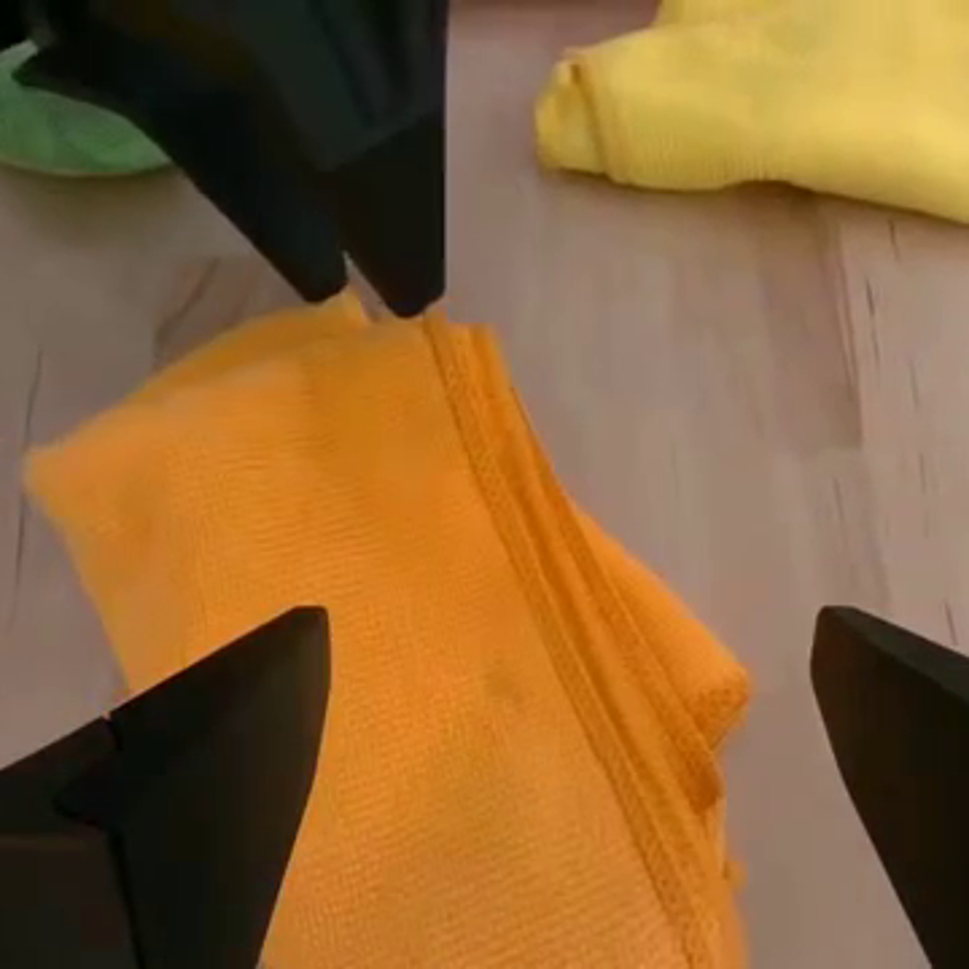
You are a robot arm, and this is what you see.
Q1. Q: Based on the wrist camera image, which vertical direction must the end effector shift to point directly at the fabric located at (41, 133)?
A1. up

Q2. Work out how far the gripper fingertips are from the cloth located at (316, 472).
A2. approximately 95 mm

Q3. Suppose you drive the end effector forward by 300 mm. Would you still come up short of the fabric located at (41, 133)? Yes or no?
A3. no

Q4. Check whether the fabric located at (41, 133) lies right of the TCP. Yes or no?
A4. no

